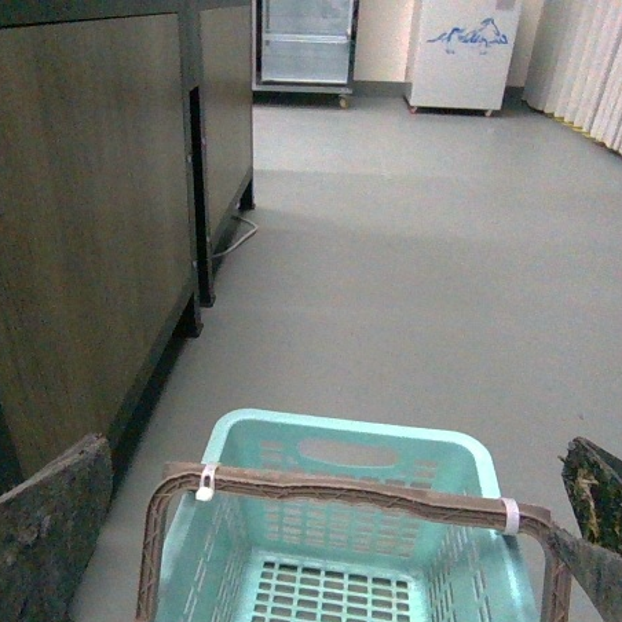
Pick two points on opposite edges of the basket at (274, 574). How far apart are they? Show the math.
Real span ≈ 26.9 cm
Edges: (146, 535), (542, 535)
Span in pixels = 542 - 146 = 396 px
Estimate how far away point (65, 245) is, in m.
0.547
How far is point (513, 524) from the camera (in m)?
0.353
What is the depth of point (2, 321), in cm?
44.6
